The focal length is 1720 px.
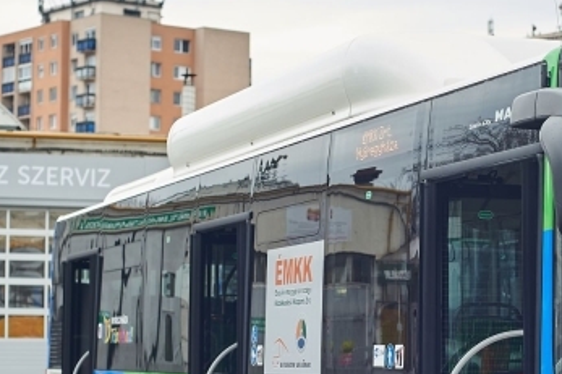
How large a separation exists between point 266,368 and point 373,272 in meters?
1.97

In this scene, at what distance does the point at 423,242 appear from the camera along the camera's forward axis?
916 centimetres

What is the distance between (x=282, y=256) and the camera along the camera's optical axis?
1137 centimetres

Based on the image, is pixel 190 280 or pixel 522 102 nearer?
pixel 522 102

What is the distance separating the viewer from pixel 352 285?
33.2ft

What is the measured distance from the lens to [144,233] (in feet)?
48.7

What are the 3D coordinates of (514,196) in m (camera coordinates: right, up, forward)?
(1.21, -0.05, 8.93)

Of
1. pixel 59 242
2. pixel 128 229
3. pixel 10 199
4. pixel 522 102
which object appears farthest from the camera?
pixel 10 199

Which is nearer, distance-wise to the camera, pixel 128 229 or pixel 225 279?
pixel 225 279

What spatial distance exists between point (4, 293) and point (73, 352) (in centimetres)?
1981

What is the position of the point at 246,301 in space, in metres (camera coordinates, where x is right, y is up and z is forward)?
(-0.24, -0.80, 12.05)

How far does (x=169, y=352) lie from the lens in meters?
13.9

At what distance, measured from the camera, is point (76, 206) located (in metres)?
37.3

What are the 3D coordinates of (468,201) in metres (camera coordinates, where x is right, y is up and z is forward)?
(1.00, -0.08, 9.14)

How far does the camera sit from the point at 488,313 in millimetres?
8947

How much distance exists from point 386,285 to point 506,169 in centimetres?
122

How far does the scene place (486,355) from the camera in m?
8.94

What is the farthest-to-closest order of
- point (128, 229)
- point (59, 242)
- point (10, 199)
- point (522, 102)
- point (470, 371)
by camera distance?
point (10, 199) > point (59, 242) > point (128, 229) > point (470, 371) > point (522, 102)

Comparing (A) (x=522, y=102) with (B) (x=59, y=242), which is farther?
(B) (x=59, y=242)

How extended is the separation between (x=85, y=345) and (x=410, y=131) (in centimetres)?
846

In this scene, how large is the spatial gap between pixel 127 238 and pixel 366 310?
591 centimetres

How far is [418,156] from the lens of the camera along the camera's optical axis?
9.36 m

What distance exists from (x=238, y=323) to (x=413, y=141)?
3170 mm
